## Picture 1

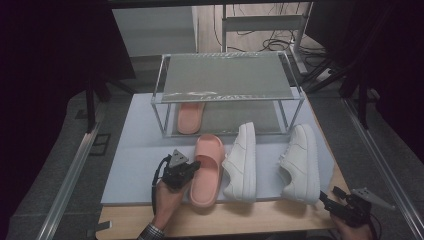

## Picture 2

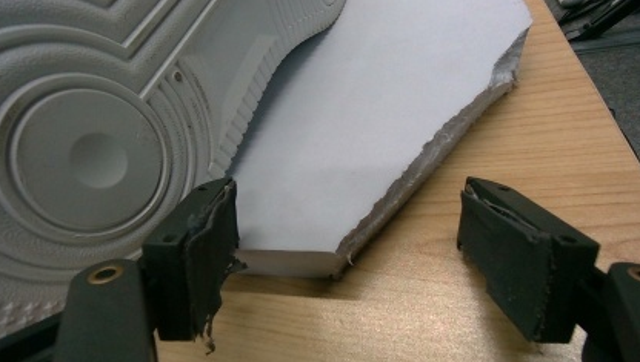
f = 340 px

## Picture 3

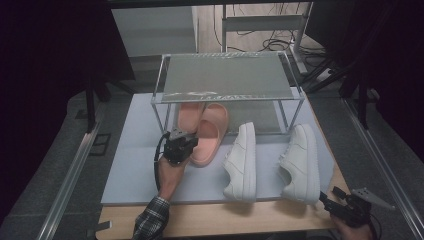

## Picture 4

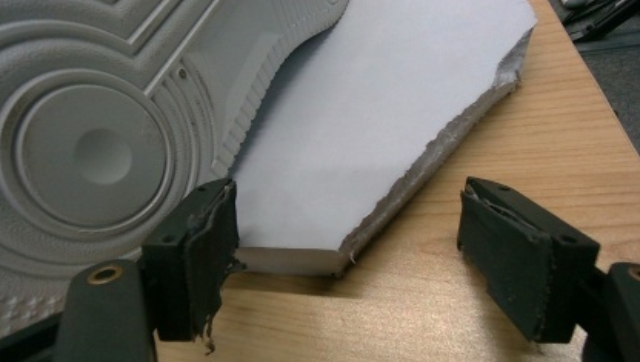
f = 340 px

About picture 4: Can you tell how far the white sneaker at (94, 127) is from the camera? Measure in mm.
around 78 mm
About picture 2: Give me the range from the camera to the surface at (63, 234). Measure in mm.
around 76 mm
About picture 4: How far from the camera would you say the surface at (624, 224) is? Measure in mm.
around 97 mm
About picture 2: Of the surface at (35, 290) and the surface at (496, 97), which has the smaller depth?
the surface at (35, 290)
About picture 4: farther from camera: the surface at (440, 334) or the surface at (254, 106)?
the surface at (254, 106)
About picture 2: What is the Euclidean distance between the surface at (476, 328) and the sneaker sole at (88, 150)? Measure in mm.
around 109 mm
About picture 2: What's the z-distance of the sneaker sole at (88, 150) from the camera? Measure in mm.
around 78 mm
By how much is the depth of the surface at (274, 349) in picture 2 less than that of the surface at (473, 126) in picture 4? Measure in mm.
25 mm
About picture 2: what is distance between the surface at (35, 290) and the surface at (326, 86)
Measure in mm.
around 123 mm
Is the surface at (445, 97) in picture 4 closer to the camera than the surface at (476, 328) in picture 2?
no
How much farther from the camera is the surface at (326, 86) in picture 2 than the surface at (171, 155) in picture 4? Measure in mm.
55 mm
